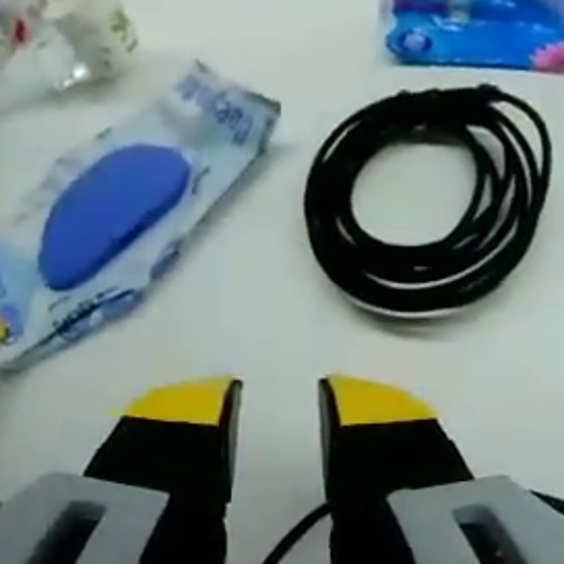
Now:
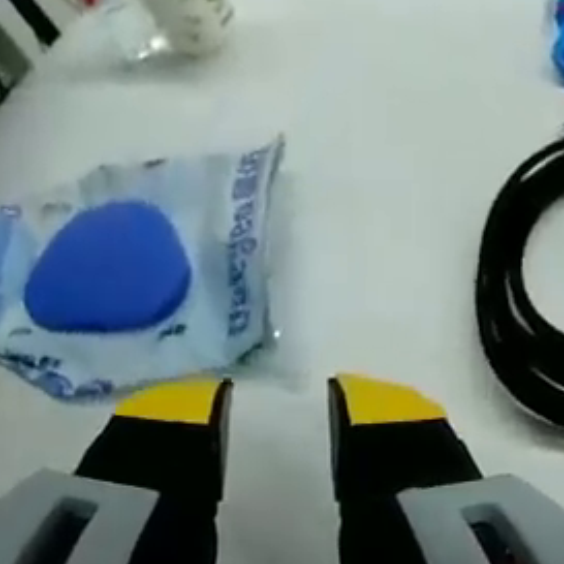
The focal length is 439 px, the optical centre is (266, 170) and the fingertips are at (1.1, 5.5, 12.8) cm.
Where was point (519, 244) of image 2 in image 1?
[348, 185]
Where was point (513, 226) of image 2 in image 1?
[337, 172]
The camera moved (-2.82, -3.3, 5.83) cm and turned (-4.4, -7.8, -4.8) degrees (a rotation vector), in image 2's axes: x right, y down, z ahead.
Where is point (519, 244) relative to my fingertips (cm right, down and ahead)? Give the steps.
Match in image 1: (348, 185)
Lens distortion: too large to triangulate
Estimated depth ≈ 14.0 cm
Right of the camera ≈ 9.3 cm
Down from the camera ≈ 2.7 cm
Offset = (right, down, depth) − fingertips = (9.3, 2.7, 14.0) − (1.1, 5.5, 12.8) = (8.2, -2.8, 1.2) cm
Between the fingers? no
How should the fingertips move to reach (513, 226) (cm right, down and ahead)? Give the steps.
Match in image 1: (337, 172)
Lens distortion: too large to triangulate
Estimated depth ≈ 14.1 cm
Right of the camera ≈ 9.0 cm
Down from the camera ≈ 2.0 cm
Offset = (right, down, depth) − fingertips = (9.0, 2.0, 14.1) − (1.1, 5.5, 12.8) = (7.9, -3.5, 1.3) cm
Between the fingers? no
